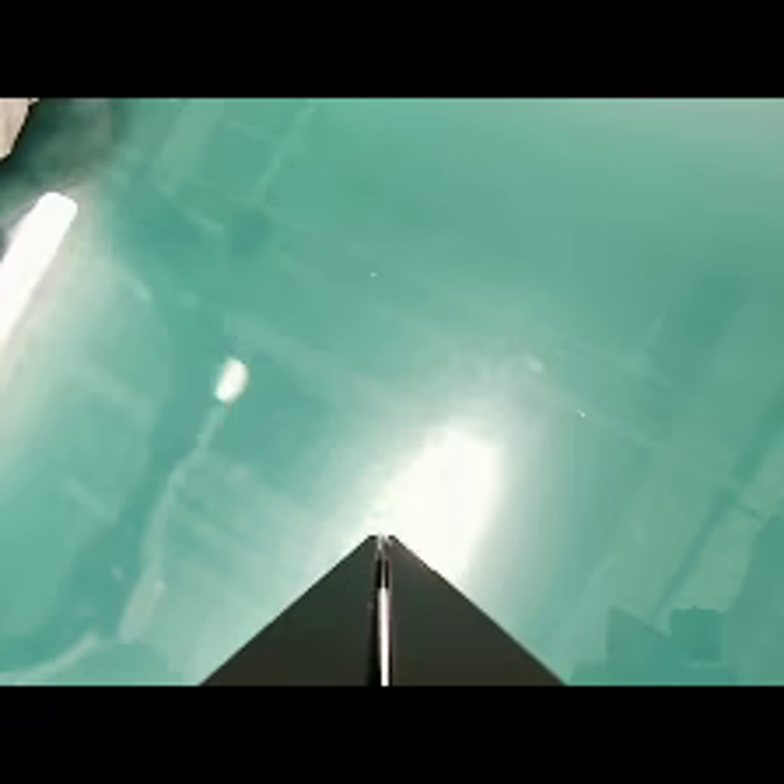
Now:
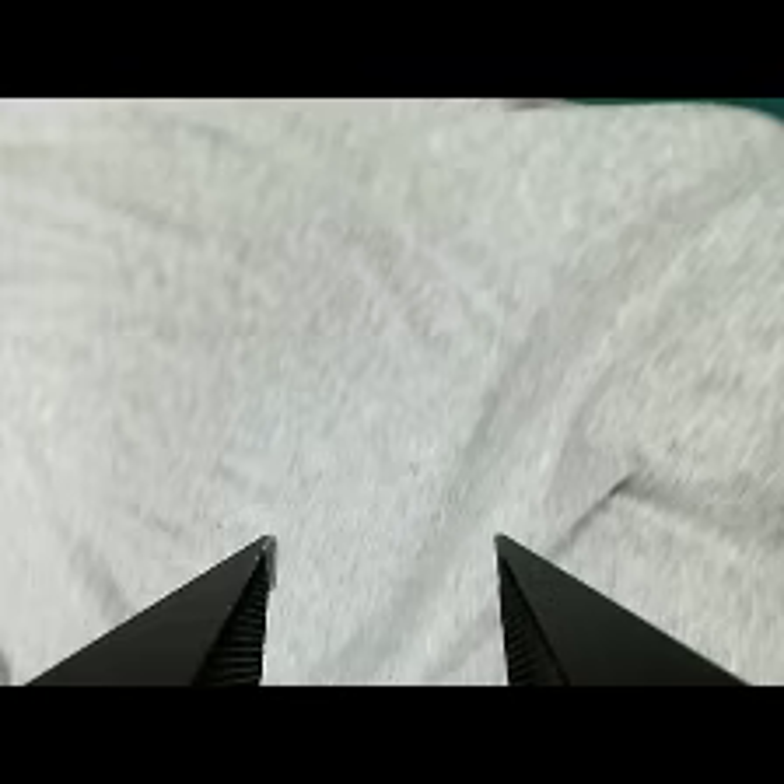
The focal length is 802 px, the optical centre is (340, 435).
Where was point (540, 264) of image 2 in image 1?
out of view
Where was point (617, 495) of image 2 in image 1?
out of view
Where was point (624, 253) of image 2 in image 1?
out of view
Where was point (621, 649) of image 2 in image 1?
on the gripper
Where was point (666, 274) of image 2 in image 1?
out of view
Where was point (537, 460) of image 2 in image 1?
out of view
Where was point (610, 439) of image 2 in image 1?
out of view
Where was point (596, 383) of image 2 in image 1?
out of view
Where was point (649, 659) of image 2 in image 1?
on the gripper
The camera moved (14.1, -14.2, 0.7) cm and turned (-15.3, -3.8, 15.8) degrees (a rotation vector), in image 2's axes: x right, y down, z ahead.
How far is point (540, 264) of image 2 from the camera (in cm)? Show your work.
Match in image 1: out of view, so can't triangulate
Estimated depth ≈ 33.3 cm
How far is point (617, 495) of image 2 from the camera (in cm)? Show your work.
Match in image 1: out of view, so can't triangulate
Estimated depth ≈ 32.8 cm
